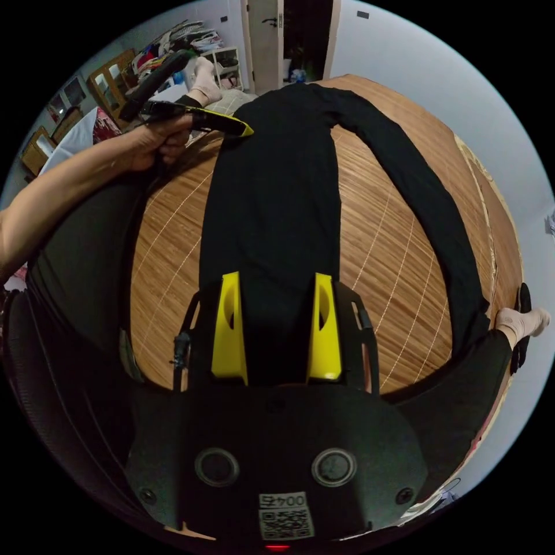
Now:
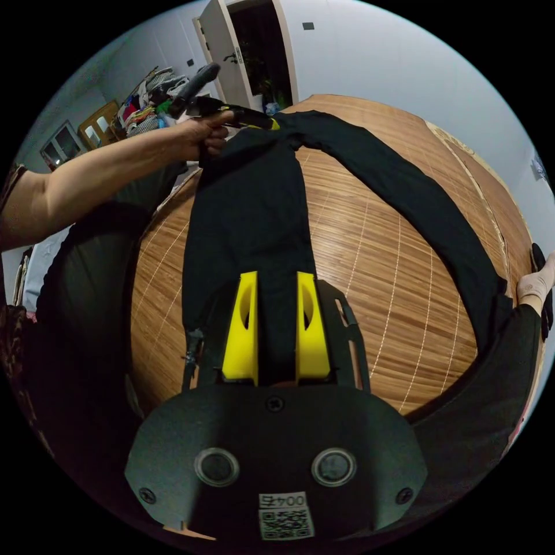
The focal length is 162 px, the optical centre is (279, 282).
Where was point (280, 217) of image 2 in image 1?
[310, 189]
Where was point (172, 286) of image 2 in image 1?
[188, 239]
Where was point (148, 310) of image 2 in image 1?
[156, 262]
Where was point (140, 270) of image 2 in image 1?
[149, 219]
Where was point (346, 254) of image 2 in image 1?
[364, 239]
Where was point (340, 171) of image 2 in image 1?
[369, 160]
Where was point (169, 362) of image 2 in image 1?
[177, 317]
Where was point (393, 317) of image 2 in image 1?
[393, 302]
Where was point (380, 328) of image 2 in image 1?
[381, 309]
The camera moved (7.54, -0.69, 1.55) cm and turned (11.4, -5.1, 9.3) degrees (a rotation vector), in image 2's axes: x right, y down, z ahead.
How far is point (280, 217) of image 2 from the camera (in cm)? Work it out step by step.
Same point in image 1: (310, 189)
Lens distortion: too large to triangulate
Depth ≈ 37.4 cm
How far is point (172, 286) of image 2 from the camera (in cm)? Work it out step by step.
Same point in image 1: (188, 239)
Lens distortion: too large to triangulate
Depth ≈ 35.5 cm
